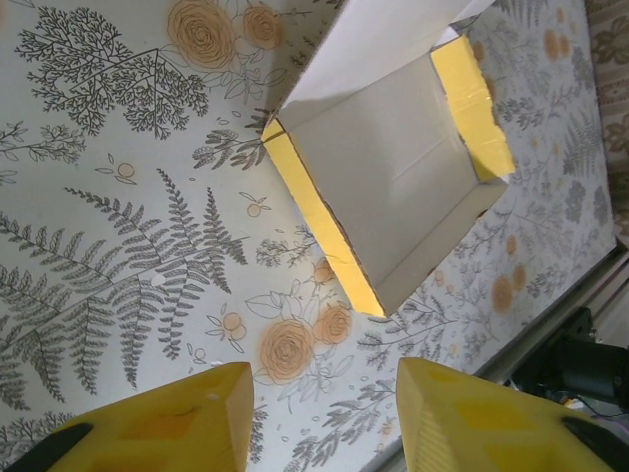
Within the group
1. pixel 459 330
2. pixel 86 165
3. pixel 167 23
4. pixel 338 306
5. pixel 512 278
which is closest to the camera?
pixel 86 165

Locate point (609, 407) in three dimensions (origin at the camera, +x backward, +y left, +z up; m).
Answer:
(-0.416, -0.321, -0.187)

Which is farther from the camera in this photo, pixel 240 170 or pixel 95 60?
pixel 240 170

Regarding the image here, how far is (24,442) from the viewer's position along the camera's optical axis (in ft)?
0.56

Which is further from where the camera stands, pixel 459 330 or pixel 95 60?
pixel 459 330

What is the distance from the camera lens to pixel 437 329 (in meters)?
0.34

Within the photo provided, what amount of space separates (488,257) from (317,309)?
0.21 m

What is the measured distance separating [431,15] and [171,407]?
0.881 feet

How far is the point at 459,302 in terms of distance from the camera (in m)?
0.36

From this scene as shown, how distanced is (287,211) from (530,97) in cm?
36.6

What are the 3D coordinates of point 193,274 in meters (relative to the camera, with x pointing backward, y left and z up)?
(-0.214, 0.066, -0.021)

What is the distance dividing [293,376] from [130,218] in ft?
0.45

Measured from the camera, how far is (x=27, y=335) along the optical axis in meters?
0.17

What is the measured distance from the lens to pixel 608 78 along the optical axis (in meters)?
0.60

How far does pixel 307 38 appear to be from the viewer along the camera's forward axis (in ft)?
0.86

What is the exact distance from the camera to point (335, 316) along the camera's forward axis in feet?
0.89

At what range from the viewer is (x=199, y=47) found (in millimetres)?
220

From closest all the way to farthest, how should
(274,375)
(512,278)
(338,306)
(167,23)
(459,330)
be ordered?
(167,23)
(274,375)
(338,306)
(459,330)
(512,278)

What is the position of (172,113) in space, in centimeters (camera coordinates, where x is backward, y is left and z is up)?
(-21.0, 7.7, 6.6)

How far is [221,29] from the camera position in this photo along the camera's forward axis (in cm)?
22.8

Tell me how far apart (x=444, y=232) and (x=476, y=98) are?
0.391ft

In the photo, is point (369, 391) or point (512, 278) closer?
point (369, 391)

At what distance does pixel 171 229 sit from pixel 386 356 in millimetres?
188
